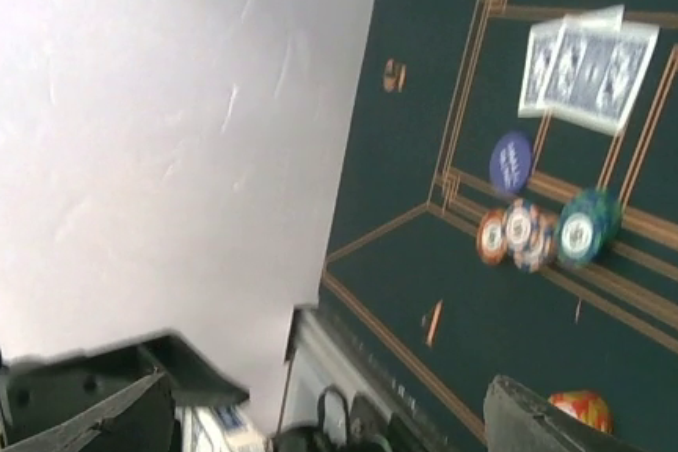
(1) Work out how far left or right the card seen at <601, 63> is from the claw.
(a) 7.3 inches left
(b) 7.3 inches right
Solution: b
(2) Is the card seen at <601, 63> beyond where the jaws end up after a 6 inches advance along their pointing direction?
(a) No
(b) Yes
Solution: b
